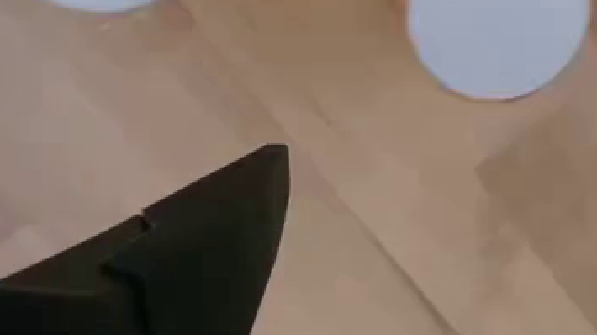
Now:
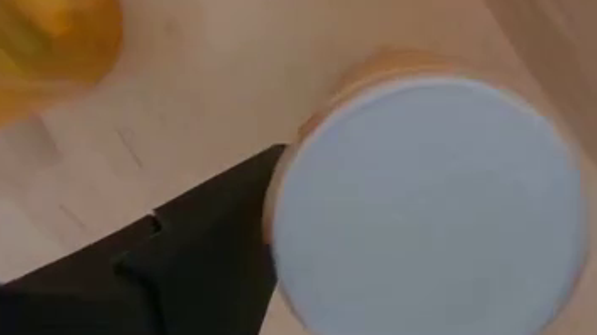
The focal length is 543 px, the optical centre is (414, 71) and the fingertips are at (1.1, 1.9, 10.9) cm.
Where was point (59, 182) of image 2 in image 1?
[197, 47]
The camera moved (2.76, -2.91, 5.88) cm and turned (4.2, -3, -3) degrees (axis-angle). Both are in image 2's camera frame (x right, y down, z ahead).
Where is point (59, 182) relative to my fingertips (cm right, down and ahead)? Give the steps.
In image 1: (197, 47)
Lens distortion: small
Without the rotation = (197, 47) rotated by (-4.2, 3, 3) degrees = (230, 77)
Parallax in x = 230 - 59 = 171 px
Pixels from centre = 230 - 414 = -184 px
Depth = (focal length × move right - pixels from centre × move ahead) / parallax = (543 × 2.76 - (-184) × 5.88) / 171 = (1498.68 - (-1081.92)) / 171 = 2580.6 / 171 = 15.1 cm
Right of the camera = (x - centre x) × depth / focal length = (59 - 414) × 15.1 / 543 = -9.9 cm
Down from the camera = (y - centre y) × depth / focal length = (182 - 71) × 15.1 / 543 = 3.1 cm
From the fingertips = (right, down, depth) - fingertips = (-9.9, 3.1, 15.1) - (1.1, 1.9, 10.9) = (-11.0, 1.2, 4.2) cm
Between the fingers? no
